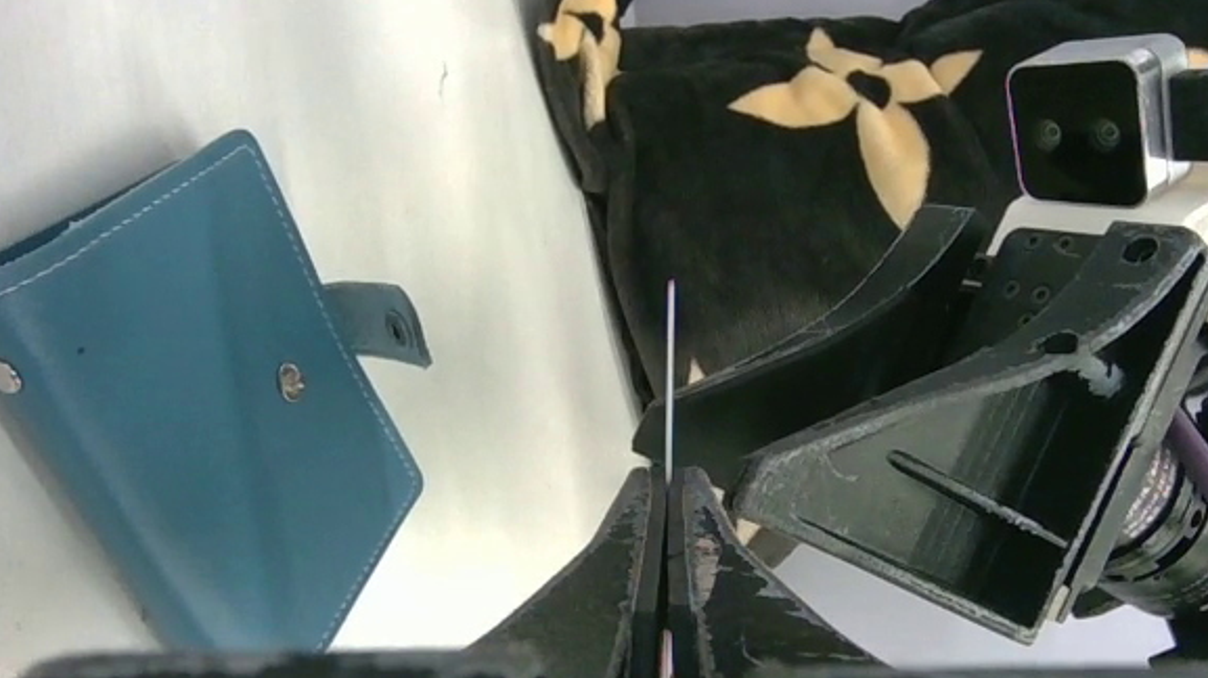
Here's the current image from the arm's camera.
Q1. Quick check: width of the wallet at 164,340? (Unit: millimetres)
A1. Around 83 mm.

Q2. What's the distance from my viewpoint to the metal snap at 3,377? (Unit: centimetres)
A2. Around 14.3 cm.

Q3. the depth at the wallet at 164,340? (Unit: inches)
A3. Around 6.6 in.

